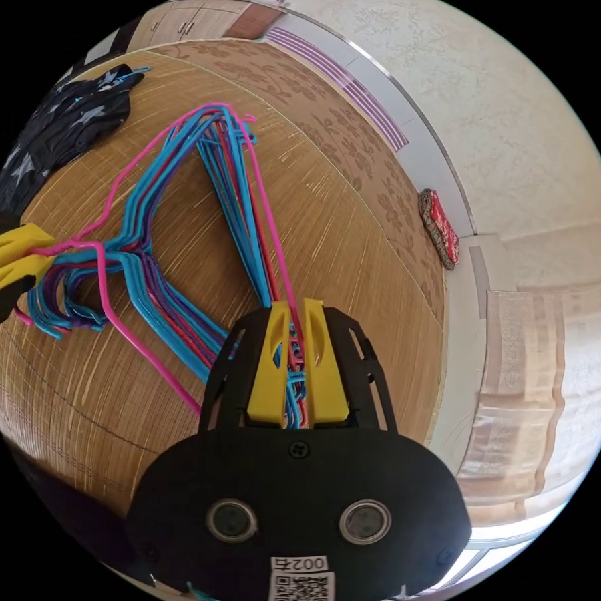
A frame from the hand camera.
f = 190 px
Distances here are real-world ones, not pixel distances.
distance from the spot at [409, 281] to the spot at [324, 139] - 0.584 m
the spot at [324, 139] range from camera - 0.468 m
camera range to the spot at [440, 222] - 0.986 m
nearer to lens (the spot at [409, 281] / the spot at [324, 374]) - the spot at [324, 374]
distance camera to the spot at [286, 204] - 0.328 m
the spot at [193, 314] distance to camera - 0.190 m
